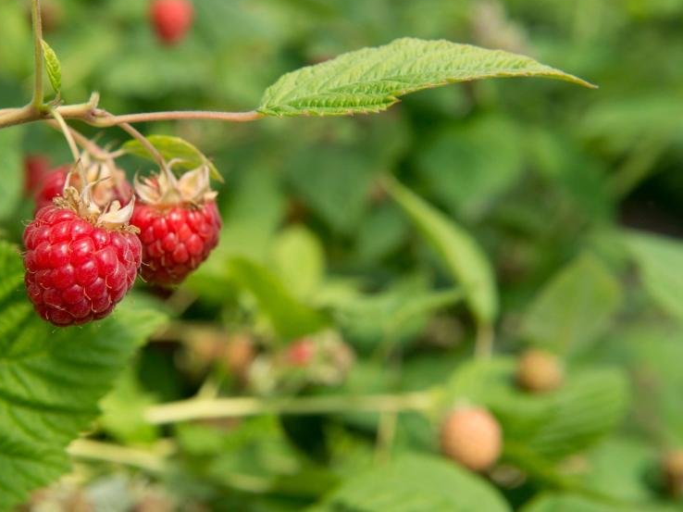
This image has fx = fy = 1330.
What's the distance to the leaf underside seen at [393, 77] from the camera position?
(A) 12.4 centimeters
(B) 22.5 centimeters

(B) 22.5 centimeters

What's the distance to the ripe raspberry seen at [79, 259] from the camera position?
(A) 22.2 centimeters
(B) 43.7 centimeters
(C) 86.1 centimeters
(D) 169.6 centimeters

(A) 22.2 centimeters

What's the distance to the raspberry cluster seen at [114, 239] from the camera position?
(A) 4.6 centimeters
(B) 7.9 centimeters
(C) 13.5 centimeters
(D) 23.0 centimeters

(D) 23.0 centimeters

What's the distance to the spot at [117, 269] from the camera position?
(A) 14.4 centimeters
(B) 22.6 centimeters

(B) 22.6 centimeters

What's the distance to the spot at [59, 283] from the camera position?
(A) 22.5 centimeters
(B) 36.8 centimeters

(A) 22.5 centimeters

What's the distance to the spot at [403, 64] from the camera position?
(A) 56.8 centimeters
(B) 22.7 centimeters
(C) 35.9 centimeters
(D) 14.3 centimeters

(B) 22.7 centimeters

